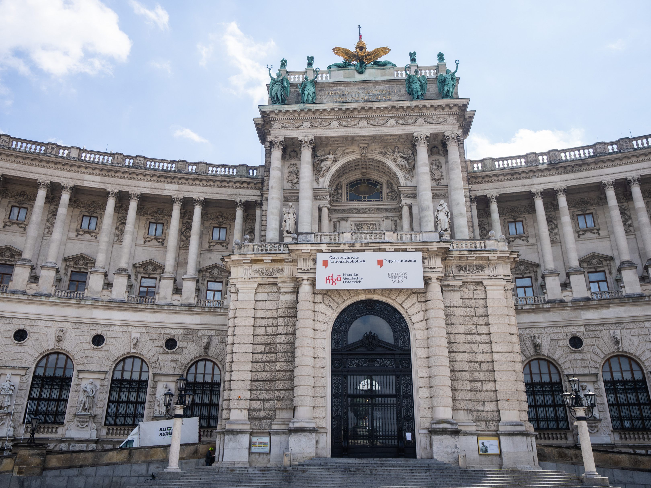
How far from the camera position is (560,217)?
136 feet

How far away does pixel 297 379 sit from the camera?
26407 mm

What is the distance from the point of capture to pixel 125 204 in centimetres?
4371

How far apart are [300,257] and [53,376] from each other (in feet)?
67.6

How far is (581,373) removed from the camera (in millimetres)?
35245

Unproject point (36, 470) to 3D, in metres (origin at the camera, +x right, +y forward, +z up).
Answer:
(-13.20, 23.66, -10.36)

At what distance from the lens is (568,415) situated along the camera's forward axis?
3468cm

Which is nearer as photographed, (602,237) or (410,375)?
(410,375)

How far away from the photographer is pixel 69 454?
24.8m

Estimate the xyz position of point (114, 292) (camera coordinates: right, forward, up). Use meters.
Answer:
(-15.80, 38.81, -3.61)

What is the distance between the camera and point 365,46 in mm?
42161

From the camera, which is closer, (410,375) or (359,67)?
(410,375)

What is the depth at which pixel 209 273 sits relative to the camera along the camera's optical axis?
1687 inches

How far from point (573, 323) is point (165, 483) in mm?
28806

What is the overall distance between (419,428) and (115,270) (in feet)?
89.7

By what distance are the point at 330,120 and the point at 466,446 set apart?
2389cm

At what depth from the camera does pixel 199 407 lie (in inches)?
1456

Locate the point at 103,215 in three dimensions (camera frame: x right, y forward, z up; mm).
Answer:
(-18505, 43209, 2397)

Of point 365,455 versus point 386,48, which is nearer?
point 365,455

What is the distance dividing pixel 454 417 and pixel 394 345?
4647 millimetres

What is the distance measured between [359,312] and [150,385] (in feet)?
57.9
